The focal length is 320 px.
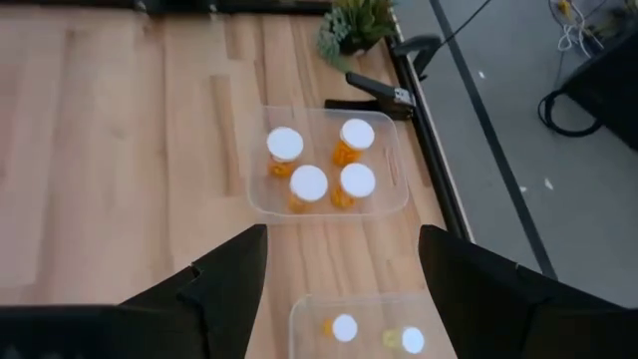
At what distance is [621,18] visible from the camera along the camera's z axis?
2353 millimetres

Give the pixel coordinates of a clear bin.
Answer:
(395, 203)

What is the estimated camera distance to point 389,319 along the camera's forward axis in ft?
1.375

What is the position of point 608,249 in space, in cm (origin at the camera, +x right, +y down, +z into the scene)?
(141.1, 32.9, 156.5)

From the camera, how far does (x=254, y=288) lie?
0.090 m

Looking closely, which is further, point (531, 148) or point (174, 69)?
point (531, 148)

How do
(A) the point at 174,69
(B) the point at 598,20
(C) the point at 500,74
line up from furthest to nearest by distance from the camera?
(B) the point at 598,20 > (C) the point at 500,74 > (A) the point at 174,69

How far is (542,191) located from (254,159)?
168.6 centimetres

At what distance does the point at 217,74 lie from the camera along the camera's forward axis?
19.92 inches

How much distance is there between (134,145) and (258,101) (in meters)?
0.186

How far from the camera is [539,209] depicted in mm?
1576

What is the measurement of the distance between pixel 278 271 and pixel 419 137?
31.2 cm

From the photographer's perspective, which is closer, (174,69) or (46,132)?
(46,132)

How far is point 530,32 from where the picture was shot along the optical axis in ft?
7.050

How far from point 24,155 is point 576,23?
3110mm

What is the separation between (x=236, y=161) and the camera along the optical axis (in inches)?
18.03

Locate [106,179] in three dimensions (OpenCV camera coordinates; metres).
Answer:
(-0.271, -0.003, 0.411)

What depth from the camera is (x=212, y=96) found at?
489mm
